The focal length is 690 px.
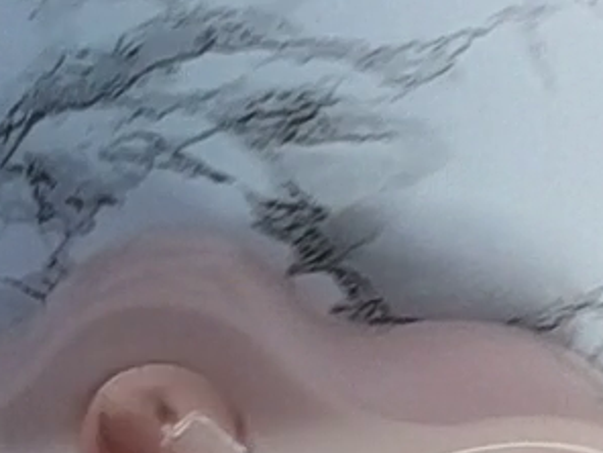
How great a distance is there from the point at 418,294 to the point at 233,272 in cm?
4.9

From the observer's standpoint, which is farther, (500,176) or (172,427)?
(500,176)

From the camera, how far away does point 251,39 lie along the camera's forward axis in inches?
7.00

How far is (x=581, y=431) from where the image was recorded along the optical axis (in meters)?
0.133

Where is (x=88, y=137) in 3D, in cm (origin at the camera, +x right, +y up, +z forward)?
(-5.5, 2.4, 17.3)

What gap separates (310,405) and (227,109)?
84 mm

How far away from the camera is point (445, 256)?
7.15 inches

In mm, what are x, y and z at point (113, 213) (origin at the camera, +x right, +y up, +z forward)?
(-49, 4, 173)

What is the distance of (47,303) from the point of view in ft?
0.561

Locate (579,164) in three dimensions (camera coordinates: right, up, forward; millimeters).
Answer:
(80, 18, 186)

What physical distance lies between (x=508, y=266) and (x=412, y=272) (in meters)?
0.028

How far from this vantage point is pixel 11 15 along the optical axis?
17.1cm

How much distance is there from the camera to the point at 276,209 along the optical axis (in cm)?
17.7

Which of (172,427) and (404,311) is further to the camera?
(404,311)

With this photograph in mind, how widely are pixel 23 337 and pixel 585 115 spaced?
16.9 cm

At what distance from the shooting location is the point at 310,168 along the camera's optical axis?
0.586ft

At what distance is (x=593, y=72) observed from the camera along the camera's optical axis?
187 mm

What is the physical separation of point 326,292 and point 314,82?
55 millimetres

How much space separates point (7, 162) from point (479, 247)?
12.9 cm

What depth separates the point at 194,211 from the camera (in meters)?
0.175

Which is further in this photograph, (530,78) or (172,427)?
(530,78)
